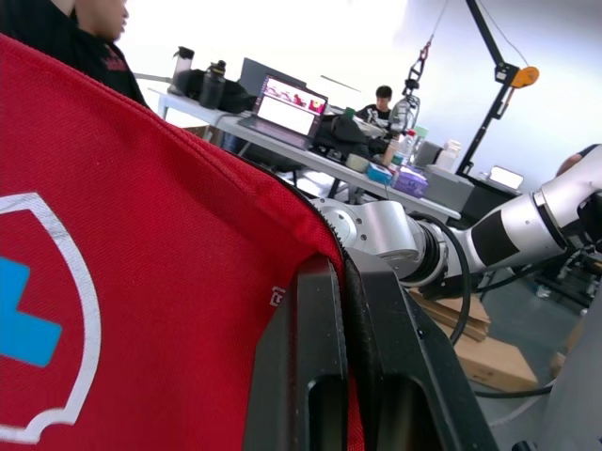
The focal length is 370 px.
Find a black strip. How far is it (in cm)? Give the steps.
Pixel: (494, 246)
Opposite edges: (483, 220), (501, 259)
Apparent span = √((501 - 483)² + (259 - 220)²) = 43 px
True span ≈ 4.4 cm
Depth = focal length · true span / apparent span = 370 · 4.4 / 43 = 37.9 cm
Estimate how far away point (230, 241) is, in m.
0.104
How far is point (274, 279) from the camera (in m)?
0.104
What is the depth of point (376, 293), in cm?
7.2
